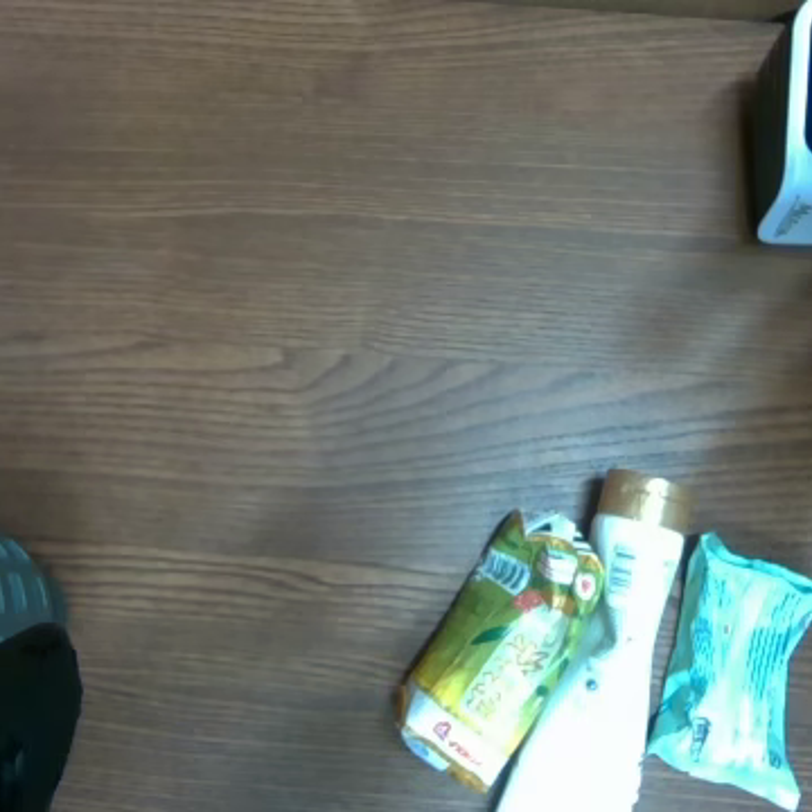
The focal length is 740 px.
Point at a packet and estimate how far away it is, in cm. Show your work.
Pixel: (483, 677)
Edge pixels: (430, 765), (574, 530)
Apparent size = √((574 - 430)² + (765 - 530)²) = 276 px
Physical size ≈ 13.6 cm
Depth = focal length × physical size / apparent size = 740 × 13.6 / 276 = 36.5 cm
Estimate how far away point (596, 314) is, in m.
0.449
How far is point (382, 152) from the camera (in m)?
0.470
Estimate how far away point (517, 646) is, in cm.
36.4
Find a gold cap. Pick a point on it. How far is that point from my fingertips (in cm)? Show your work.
Where the fingertips would meet: pixel (442, 667), depth ≈ 9.5 cm
Gold cap: pixel (650, 499), depth ≈ 37.5 cm
Forward = object depth - fingertip depth = 37.5 - 9.5 = 28.0 cm
Right of the fingertips ≈ 10.3 cm
Down from the fingertips ≈ 1.3 cm
Total distance = √(forward² + right² + down²) = √(28.0² + 10.3² + 1.3²) = 29.9 cm
